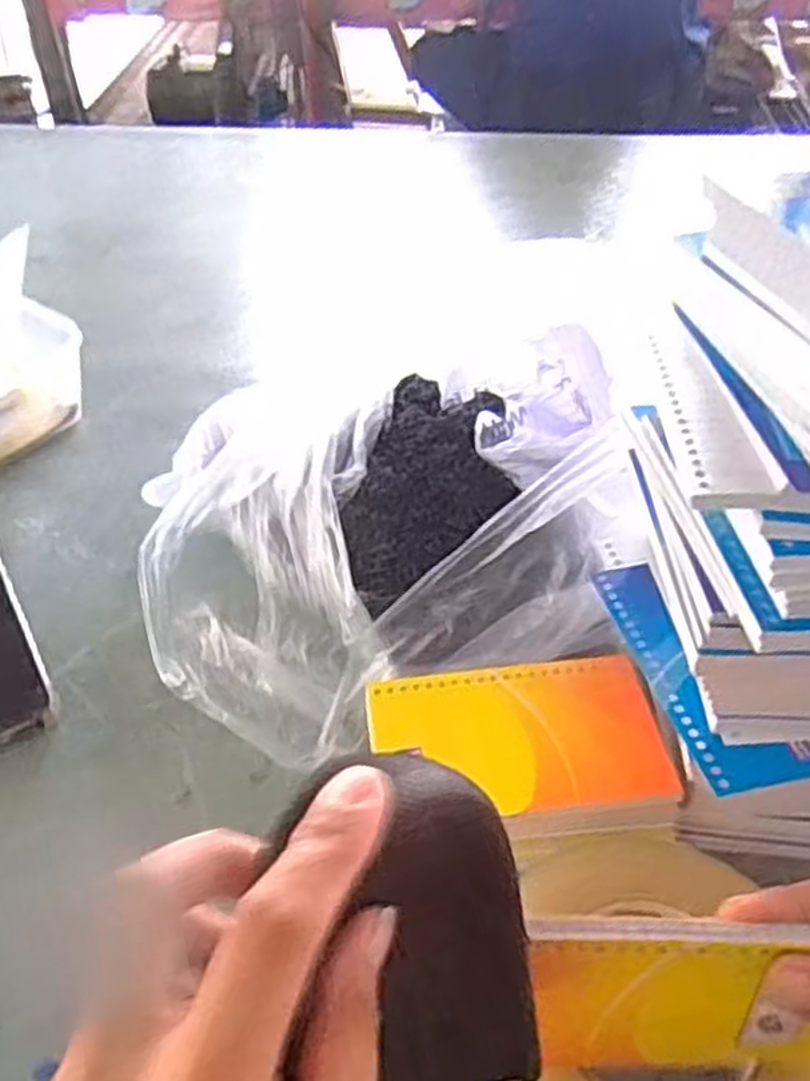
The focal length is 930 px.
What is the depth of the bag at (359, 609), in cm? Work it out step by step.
Edge pixels: (137, 559), (590, 559)
True size ≈ 25.9 cm
Size in pixels = 590 - 137 = 453 px
Depth = focal length × true size / size in pixels = 930 × 25.9 / 453 = 53.2 cm
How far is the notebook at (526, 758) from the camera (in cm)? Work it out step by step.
Edge pixels: (369, 746), (660, 716)
True size ≈ 13.3 cm
Size in pixels = √((660 - 369)² + (746 - 716)²) = 293 px
Depth = focal length × true size / size in pixels = 930 × 13.3 / 293 = 42.2 cm
